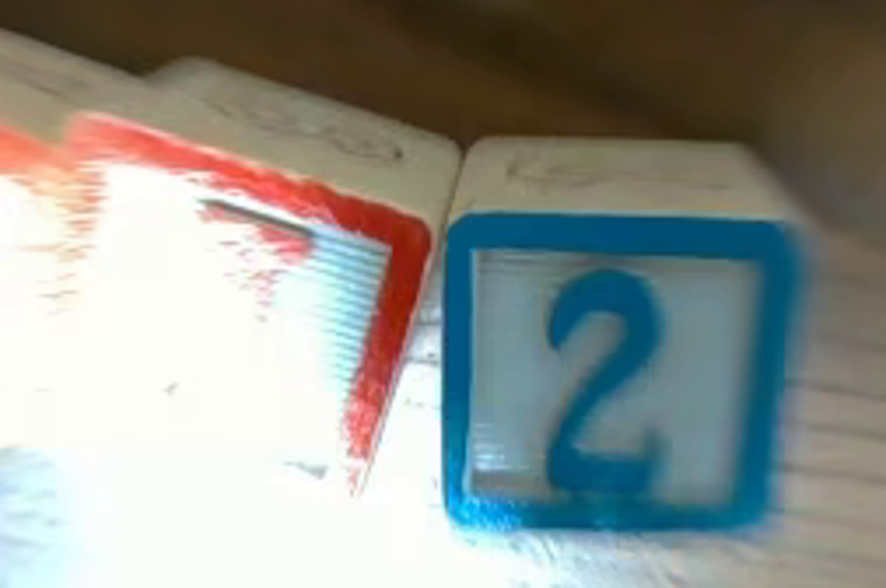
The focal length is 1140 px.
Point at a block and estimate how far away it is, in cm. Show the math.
Location: (260, 204)
Endpoints: (77, 229), (410, 325)
Span in pixels = sqrt((410 - 77)^2 + (325 - 229)^2) = 347 px
Actual span: about 2.8 cm
Distance from the camera = focal length * actual span / span in pixels = 1140 * 2.8 / 347 = 9.2 cm
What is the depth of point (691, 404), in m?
0.096
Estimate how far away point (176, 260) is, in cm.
9.2
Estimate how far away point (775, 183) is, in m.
0.121
